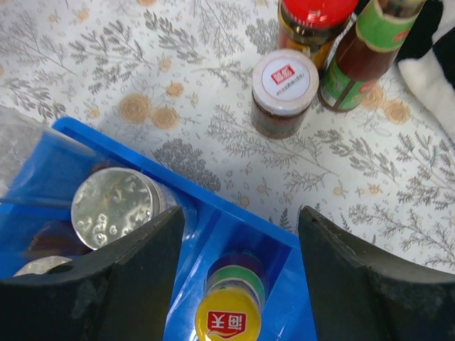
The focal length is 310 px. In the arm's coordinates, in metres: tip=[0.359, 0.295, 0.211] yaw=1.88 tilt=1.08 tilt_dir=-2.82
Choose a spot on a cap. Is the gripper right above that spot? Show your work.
Cap: at (228, 314)
Going straight down, the gripper lands at: (245, 223)
Error right in the picture ≈ -0.005 m
Error up in the picture ≈ -0.050 m
Picture right, in the arm's axes = (cos(yaw), sin(yaw)) = (cos(1.88), sin(1.88)) = (-0.304, 0.953)
Picture up, in the arm's axes = (-sin(yaw), cos(yaw)) = (-0.953, -0.304)
Move = error right × picture right + error up × picture up = -0.005 × (-0.304, 0.953) + (-0.050) × (-0.953, -0.304) = (0.049, 0.010) m
New position = tip + move = (0.359, 0.295) + (0.049, 0.010) = (0.408, 0.305) m
Length of the move = √(0.049² + 0.010²) = 0.050 m
Lined up (within 0.02 m)? 0.050 ≥ 0.02, so no
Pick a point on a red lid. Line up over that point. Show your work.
Red lid: at (316, 18)
Going straight down, the gripper lands at: (245, 223)
Error right in the picture ≈ 0.061 m
Error up in the picture ≈ 0.162 m
Picture right, in the arm's axes = (cos(yaw), sin(yaw)) = (cos(1.88), sin(1.88)) = (-0.304, 0.953)
Picture up, in the arm's axes = (-sin(yaw), cos(yaw)) = (-0.953, -0.304)
Move = error right × picture right + error up × picture up = 0.061 × (-0.304, 0.953) + 0.162 × (-0.953, -0.304) = (-0.173, 0.009) m
New position = tip + move = (0.359, 0.295) + (-0.173, 0.009) = (0.186, 0.304) m
Length of the move = √((-0.173)² + 0.009²) = 0.173 m
Lined up before the move (within 0.02 m)? 0.173 ≥ 0.02, so no
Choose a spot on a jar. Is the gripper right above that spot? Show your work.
Jar: at (285, 72)
Going straight down, the gripper lands at: (245, 223)
Error right in the picture ≈ 0.039 m
Error up in the picture ≈ 0.136 m
Picture right, in the arm's axes = (cos(yaw), sin(yaw)) = (cos(1.88), sin(1.88)) = (-0.304, 0.953)
Picture up, in the arm's axes = (-sin(yaw), cos(yaw)) = (-0.953, -0.304)
Move = error right × picture right + error up × picture up = 0.039 × (-0.304, 0.953) + 0.136 × (-0.953, -0.304) = (-0.141, -0.004) m
New position = tip + move = (0.359, 0.295) + (-0.141, -0.004) = (0.218, 0.291) m
Length of the move = √((-0.141)² + (-0.004)²) = 0.141 m
Lined up (within 0.02 m)? 0.141 ≥ 0.02, so no
